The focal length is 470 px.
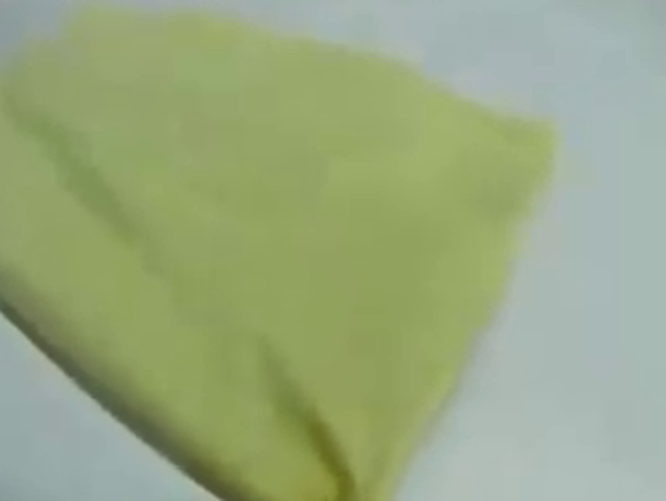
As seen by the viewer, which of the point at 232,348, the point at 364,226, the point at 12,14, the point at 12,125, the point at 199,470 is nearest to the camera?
the point at 199,470

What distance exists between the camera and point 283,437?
12.7 centimetres

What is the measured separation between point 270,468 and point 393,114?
0.162 m

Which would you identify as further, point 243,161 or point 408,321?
point 243,161

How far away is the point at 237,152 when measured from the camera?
0.193 meters

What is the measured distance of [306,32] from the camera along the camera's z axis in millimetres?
287

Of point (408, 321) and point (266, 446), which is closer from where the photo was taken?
point (266, 446)

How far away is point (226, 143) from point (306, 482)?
140 millimetres

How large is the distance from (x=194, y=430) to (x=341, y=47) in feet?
0.757

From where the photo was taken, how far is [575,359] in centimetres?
15.0

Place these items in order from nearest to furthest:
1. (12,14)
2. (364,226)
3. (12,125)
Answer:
(364,226)
(12,125)
(12,14)

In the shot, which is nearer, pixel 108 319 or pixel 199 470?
pixel 199 470

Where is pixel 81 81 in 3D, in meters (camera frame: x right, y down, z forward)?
(-0.147, -0.104, 0.237)

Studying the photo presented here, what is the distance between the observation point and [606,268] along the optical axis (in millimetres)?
177

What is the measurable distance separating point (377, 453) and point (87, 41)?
31.6 cm

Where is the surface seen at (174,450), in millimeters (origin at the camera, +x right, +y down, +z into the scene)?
(-48, 59, 125)

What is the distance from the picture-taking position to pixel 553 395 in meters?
0.141

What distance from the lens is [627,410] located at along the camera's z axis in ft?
0.449

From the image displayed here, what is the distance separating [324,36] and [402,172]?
148mm

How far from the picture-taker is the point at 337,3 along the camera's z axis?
0.327m

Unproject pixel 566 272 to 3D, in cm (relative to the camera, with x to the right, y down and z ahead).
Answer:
(9.4, 0.7, 17.4)

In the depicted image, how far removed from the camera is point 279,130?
202 millimetres

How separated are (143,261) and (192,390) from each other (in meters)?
0.054
